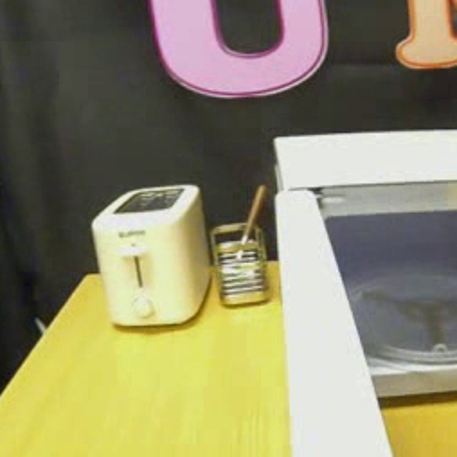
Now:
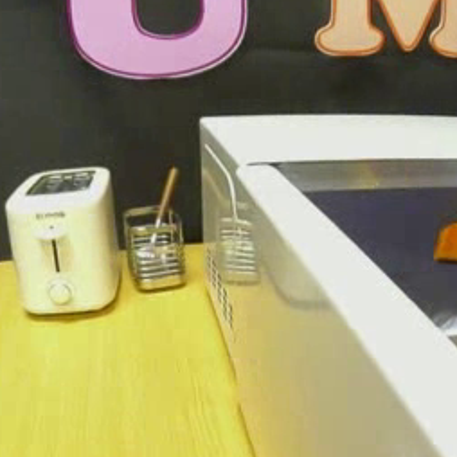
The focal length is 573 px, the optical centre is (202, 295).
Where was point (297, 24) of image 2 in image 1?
[380, 37]
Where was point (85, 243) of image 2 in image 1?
[167, 260]
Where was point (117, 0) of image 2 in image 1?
[200, 21]
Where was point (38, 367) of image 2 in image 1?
[115, 377]
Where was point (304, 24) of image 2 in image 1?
[386, 37]
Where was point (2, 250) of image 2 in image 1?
[94, 265]
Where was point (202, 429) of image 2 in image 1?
[253, 443]
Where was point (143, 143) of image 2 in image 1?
[237, 160]
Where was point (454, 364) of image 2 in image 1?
[366, 406]
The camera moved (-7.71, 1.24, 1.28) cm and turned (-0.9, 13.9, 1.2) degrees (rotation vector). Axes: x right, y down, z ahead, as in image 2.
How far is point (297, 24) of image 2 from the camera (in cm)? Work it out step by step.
Same point in image 1: (380, 37)
Lens distortion: too large to triangulate
Estimated depth ≈ 79.7 cm
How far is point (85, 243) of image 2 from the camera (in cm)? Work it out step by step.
Same point in image 1: (167, 260)
Lens distortion: too large to triangulate
Estimated depth ≈ 68.1 cm
